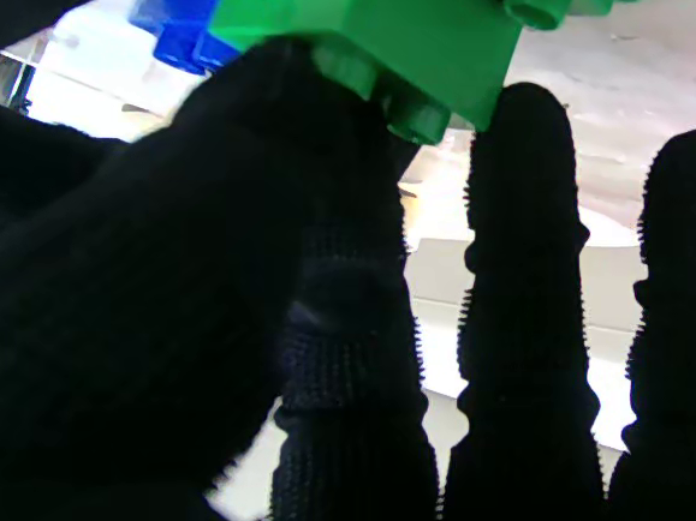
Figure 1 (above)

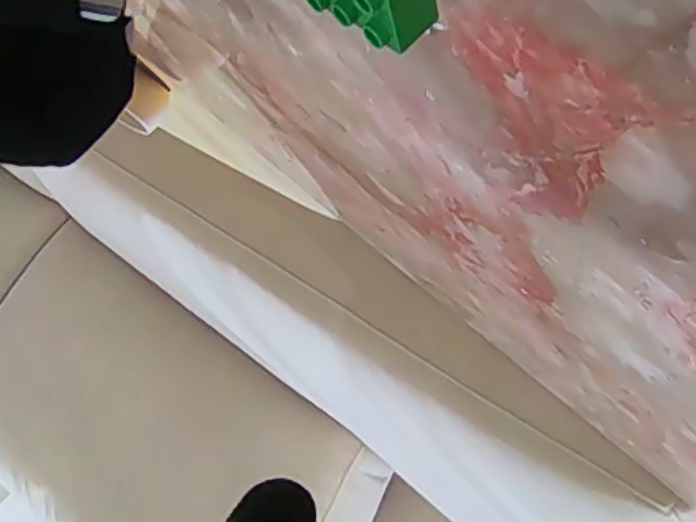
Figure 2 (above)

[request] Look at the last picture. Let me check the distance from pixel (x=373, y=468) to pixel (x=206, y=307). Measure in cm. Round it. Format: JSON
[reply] {"estimate_cm": 20}
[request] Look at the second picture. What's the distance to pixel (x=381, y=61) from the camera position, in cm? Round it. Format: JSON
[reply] {"estimate_cm": 33}
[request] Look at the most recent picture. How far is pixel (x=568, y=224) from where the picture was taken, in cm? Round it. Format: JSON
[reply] {"estimate_cm": 31}
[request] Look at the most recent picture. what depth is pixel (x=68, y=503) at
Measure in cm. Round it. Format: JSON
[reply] {"estimate_cm": 57}
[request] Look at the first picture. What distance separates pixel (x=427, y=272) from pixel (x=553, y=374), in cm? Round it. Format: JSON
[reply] {"estimate_cm": 45}
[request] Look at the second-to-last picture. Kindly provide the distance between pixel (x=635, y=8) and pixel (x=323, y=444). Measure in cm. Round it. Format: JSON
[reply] {"estimate_cm": 11}
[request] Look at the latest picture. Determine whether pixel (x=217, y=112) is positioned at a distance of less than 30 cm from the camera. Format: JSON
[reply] {"estimate": false}
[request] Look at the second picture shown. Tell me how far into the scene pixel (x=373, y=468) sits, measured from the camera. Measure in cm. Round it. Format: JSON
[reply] {"estimate_cm": 56}
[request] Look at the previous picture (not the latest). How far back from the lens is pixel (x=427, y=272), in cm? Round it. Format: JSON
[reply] {"estimate_cm": 57}
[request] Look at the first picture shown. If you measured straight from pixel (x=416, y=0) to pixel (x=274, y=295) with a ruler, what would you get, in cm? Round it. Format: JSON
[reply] {"estimate_cm": 5}
